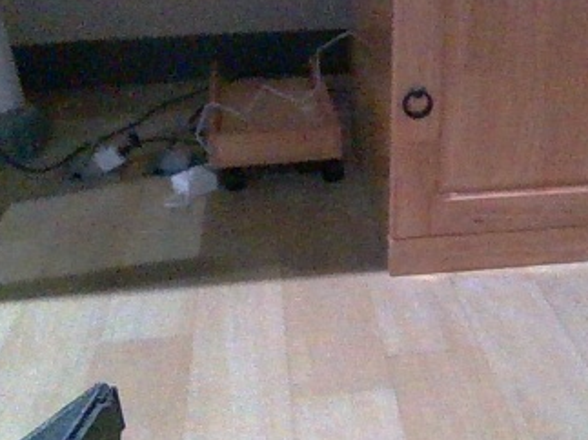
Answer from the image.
* **pixel 570,133 range from camera:** 102.6 cm
* **depth to the cupboard door at 541,62:** 97.6 cm
* **pixel 250,417 z distance from camera:** 86.4 cm
* **pixel 161,155/pixel 445,155 farther from lens:** pixel 161,155
* **pixel 445,177 depth estimate:** 105.2 cm
* **the cupboard door at 541,62 distance from pixel 250,417:** 60.8 cm
